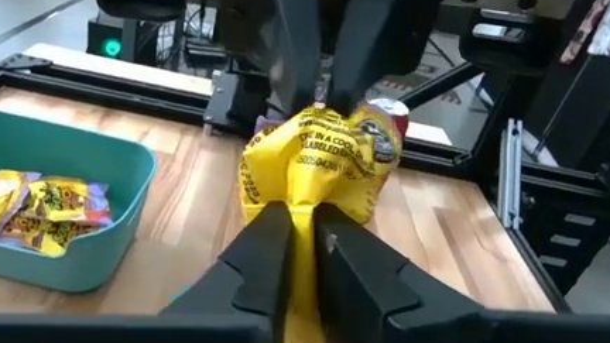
How far do you reckon the yellow packet seen at (322, 164) is from the spot at (271, 266) (cm)?
Approximately 3.7cm.
Please identify which of the spot at (41, 203) and the yellow packet seen at (322, 164) is nearest the camera.
The yellow packet seen at (322, 164) sits closer.
What depth does the camera see the spot at (271, 266) at (cm)?
Estimated at 7.3cm.
What distance separates the spot at (380, 31) from the camera (cm)?
Roughly 13.2cm from the viewpoint.
By what amount is the spot at (69, 19) deeper than the spot at (208, 291) (cm)?
About 336.2cm.
If you measured from the camera, would the spot at (4, 10) or the spot at (40, 287) be closer?
That's the spot at (40, 287).
